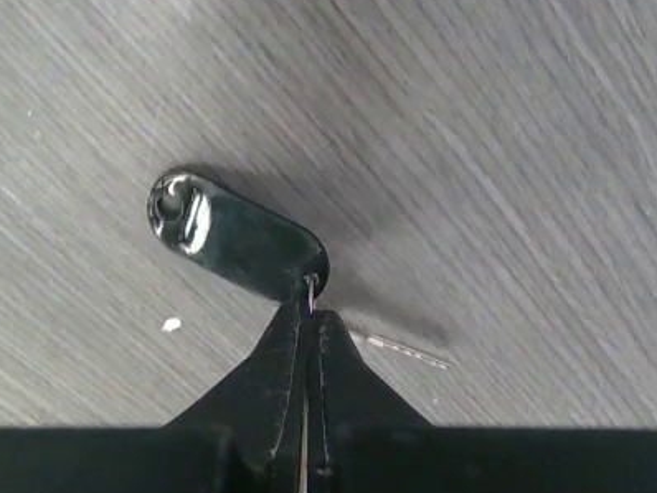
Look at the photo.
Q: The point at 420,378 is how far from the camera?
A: 19.4 cm
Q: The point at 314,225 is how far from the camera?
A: 16.6 cm
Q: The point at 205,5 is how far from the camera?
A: 13.8 cm
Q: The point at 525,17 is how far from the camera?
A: 14.2 cm
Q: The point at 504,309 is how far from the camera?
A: 18.2 cm
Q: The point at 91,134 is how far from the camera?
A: 15.1 cm
